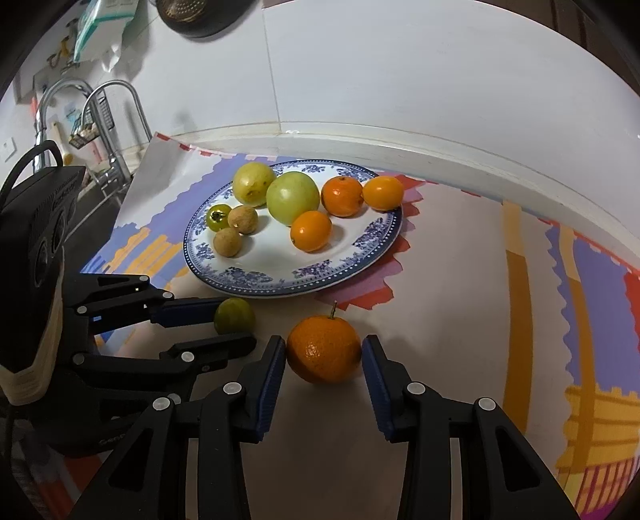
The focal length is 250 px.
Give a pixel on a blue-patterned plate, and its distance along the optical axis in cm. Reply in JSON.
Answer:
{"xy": [380, 236], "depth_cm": 19.4}

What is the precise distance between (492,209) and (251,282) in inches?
10.10

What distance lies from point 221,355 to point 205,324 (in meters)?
0.054

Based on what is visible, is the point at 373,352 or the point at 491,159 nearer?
the point at 373,352

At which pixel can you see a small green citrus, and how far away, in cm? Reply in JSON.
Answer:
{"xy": [235, 315], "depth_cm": 14.6}

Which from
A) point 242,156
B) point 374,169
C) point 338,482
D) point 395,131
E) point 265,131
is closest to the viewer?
point 338,482

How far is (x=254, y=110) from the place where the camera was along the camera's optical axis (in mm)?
301

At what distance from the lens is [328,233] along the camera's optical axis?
0.634 feet

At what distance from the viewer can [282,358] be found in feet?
0.367

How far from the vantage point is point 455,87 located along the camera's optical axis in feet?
0.569

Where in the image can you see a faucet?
(100, 119)

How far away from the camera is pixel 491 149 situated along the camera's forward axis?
0.202 metres

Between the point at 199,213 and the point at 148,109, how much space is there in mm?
438

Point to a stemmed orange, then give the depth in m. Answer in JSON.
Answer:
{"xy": [324, 349], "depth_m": 0.109}

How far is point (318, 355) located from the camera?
0.109 meters

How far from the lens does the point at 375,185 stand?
0.661 ft

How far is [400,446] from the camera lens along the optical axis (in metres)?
0.106

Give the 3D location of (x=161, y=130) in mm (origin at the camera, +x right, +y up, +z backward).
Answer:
(-378, 337, -407)

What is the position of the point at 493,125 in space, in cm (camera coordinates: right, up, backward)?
(18.2, 16.1, -18.2)

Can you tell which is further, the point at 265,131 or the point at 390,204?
the point at 265,131

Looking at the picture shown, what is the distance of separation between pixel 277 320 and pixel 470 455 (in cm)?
14.2
